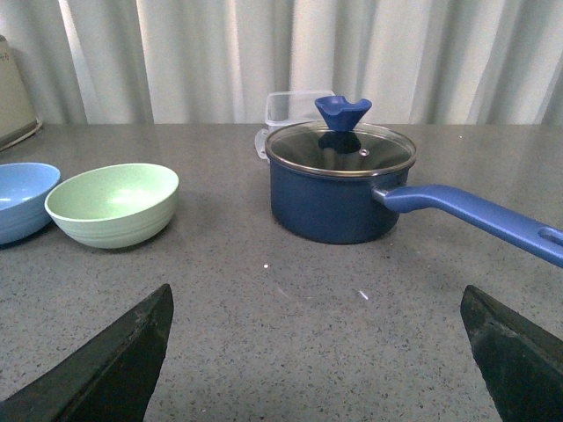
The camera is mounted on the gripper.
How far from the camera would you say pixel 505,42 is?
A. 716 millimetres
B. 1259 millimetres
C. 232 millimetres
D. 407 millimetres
A.
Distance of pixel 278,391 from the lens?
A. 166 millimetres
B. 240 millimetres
B.
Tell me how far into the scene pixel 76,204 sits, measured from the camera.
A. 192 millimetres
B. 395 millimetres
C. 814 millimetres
B.
